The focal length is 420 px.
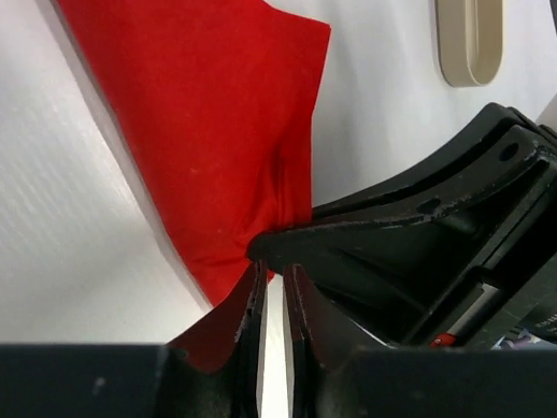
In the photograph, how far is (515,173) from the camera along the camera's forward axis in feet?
0.454

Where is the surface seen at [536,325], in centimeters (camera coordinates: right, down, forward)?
(10.6, 4.8, 16.9)

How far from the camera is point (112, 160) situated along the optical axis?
16.0cm

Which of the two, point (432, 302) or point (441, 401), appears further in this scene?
point (432, 302)

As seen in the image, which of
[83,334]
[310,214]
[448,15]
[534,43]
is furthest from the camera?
[534,43]

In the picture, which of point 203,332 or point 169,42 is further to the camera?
point 169,42

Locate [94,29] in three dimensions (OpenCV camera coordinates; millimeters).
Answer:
(-61, -59, 141)

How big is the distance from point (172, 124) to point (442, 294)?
0.121 meters

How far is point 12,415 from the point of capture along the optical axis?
0.030 m

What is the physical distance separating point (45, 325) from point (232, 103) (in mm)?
110

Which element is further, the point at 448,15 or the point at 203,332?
the point at 448,15

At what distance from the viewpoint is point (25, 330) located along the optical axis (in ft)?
0.489

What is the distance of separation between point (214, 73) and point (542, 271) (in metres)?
0.140

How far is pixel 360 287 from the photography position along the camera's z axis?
7.21 inches

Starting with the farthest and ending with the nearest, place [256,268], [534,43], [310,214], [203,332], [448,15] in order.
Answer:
1. [534,43]
2. [448,15]
3. [310,214]
4. [256,268]
5. [203,332]

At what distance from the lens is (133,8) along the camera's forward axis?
14.4 cm

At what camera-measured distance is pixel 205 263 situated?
0.180 metres

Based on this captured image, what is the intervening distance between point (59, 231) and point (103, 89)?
2.11 inches

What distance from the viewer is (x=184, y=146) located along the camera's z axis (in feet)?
0.528

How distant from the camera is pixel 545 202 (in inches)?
5.49

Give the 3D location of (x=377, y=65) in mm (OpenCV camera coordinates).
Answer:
(57, -82, 244)

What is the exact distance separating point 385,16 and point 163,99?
15.3 cm

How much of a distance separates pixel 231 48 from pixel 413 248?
107 mm
